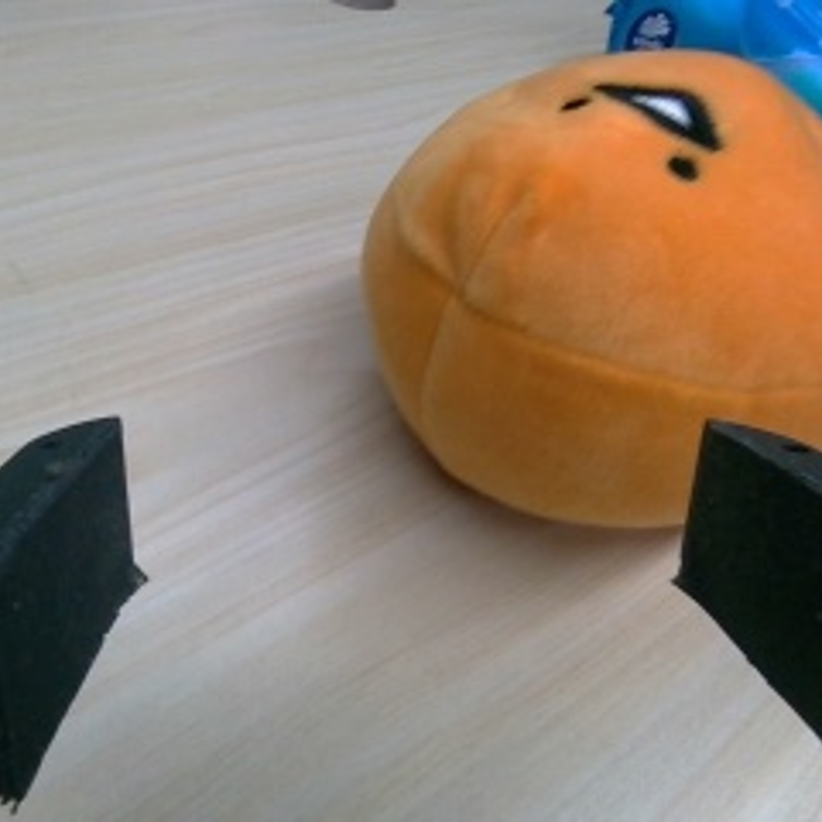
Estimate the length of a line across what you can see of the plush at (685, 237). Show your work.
True span ≈ 11.4 cm
Edge pixels: (489, 495), (793, 97)
Span in pixels = sqrt((793 - 489)^2 + (495 - 97)^2) = 501 px
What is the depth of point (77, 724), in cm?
14.5
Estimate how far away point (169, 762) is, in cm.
14.3
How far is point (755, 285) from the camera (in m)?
0.148
